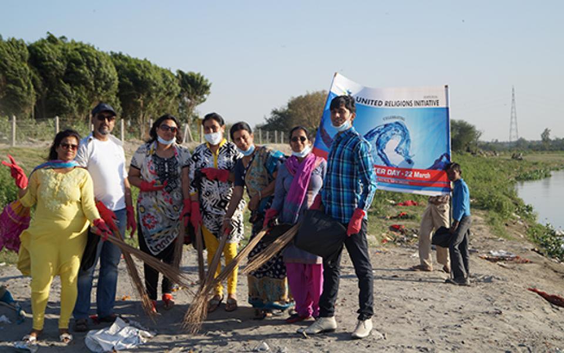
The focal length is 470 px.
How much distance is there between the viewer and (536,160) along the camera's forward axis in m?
50.6

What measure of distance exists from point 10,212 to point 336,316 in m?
2.88

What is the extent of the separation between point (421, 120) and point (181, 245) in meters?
3.71

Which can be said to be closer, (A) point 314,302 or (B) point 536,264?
(A) point 314,302

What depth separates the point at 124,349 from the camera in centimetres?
354

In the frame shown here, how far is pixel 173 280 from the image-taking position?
389cm

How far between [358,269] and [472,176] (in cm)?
2309

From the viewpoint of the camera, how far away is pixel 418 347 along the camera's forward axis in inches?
141

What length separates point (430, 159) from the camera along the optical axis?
6289 mm

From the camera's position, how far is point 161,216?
4297 millimetres

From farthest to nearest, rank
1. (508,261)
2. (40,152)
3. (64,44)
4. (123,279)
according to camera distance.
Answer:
(64,44) → (40,152) → (508,261) → (123,279)

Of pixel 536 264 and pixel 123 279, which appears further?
pixel 536 264

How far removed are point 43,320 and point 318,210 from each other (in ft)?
7.58

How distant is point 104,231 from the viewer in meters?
3.74

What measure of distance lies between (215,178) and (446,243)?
319cm

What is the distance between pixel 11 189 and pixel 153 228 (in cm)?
579

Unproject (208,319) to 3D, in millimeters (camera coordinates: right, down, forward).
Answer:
(-642, 1255, 4164)

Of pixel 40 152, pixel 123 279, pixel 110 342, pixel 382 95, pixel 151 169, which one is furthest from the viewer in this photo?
pixel 40 152

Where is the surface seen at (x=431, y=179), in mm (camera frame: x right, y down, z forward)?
(1963, 35, 6230)

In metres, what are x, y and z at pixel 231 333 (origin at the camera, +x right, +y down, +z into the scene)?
(-0.41, 1.27, 3.83)

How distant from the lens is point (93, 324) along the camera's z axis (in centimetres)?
404

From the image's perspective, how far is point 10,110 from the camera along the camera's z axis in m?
18.8

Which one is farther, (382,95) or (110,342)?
(382,95)
